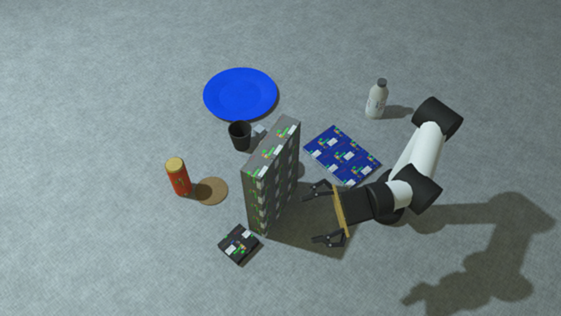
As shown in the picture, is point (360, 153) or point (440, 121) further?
point (360, 153)

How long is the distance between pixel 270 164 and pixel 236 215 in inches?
12.60

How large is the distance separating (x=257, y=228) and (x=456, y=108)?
0.816 m

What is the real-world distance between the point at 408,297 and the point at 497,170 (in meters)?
0.513

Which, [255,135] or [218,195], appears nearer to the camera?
[218,195]

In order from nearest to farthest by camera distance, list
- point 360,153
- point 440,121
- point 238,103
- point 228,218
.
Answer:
point 440,121 → point 228,218 → point 360,153 → point 238,103

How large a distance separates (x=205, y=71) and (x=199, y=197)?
1.772ft

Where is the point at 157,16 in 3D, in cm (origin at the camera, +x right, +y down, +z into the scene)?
(-51.5, -59.1, 169.4)

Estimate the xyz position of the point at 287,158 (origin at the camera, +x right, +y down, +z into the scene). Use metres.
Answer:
(0.018, 0.002, 0.995)

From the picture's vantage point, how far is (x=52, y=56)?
155.2 cm

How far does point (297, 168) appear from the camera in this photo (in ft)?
3.676

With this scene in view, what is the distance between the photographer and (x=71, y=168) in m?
1.253

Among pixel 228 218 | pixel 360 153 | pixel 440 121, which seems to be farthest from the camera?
pixel 360 153

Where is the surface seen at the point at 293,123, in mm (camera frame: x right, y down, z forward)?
(32, -83, 962)

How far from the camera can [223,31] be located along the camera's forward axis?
5.373ft

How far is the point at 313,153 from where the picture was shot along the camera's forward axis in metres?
1.266

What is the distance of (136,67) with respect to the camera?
1515 mm

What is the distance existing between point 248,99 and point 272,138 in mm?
511

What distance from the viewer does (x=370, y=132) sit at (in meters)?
1.330

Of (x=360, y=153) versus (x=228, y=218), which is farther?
(x=360, y=153)

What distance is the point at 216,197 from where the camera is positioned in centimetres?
118.7

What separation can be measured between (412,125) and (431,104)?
47.5 cm

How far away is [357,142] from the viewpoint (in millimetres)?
1306
